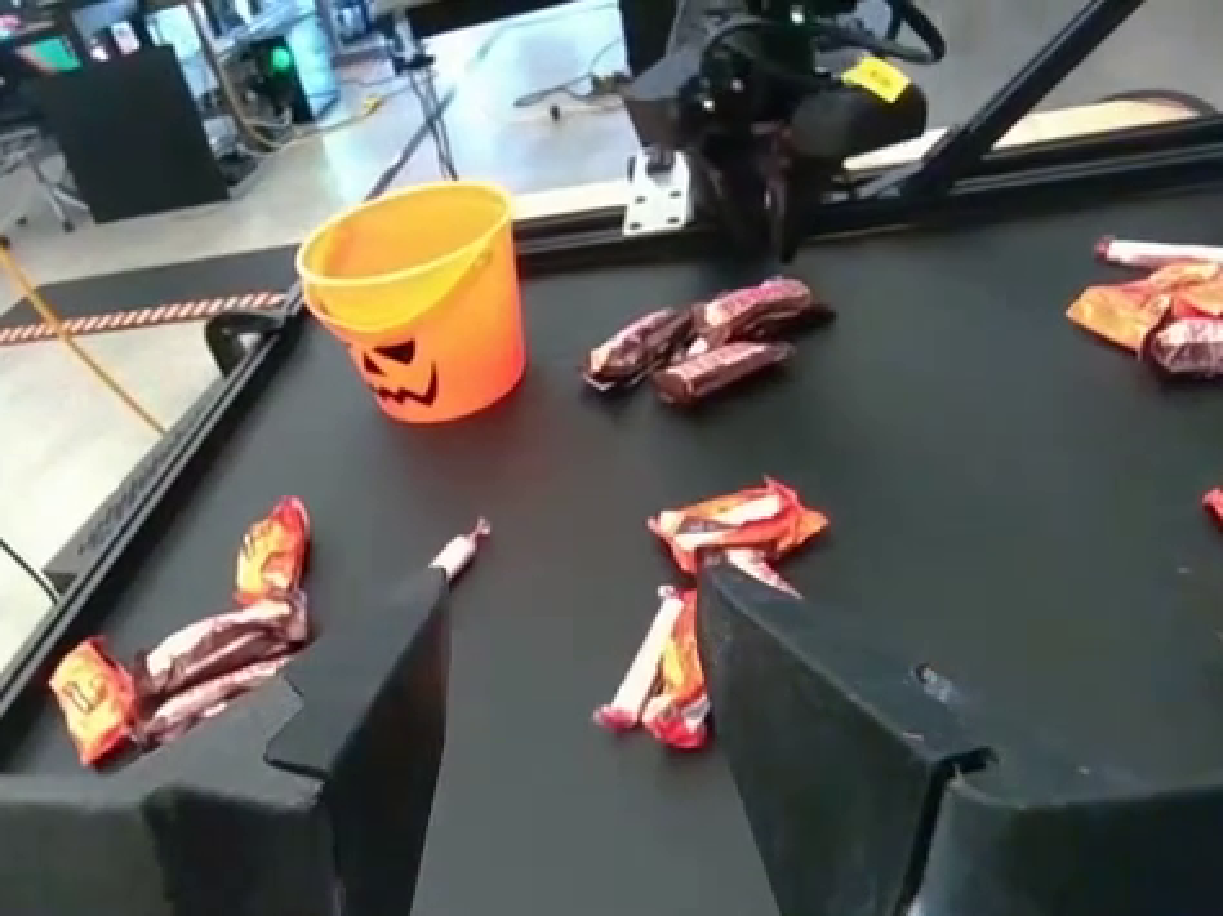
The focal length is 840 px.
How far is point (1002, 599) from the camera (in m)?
0.356
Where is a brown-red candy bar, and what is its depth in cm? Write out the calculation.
Pixel: (687, 383)
Edges: (661, 393), (774, 343)
Span in the image = √((774 - 661)² + (393 - 343)²) = 124 px
Real span ≈ 7.7 cm
Depth = focal length × real span / span in the image = 840 × 7.7 / 124 = 52.2 cm
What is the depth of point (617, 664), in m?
0.378
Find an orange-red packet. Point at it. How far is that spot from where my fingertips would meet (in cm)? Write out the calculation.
Where the fingertips would meet: at (574, 618), depth ≈ 11.0 cm
Orange-red packet: at (274, 540), depth ≈ 47.7 cm
Ahead = object depth - fingertip depth = 47.7 - 11.0 = 36.7 cm
Right of the fingertips ≈ -13.6 cm
Down from the fingertips ≈ 2.0 cm
Straight-line distance = √(ahead² + right² + down²) = √(36.7² + (-13.6)² + 2.0²) = 39.2 cm
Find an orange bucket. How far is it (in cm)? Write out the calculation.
Pixel: (442, 365)
Edges: (312, 313), (517, 295)
Span in the image = √((517 - 312)² + (313 - 295)²) = 206 px
Real span ≈ 13.2 cm
Depth = focal length × real span / span in the image = 840 × 13.2 / 206 = 53.8 cm
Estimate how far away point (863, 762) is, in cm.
6.7
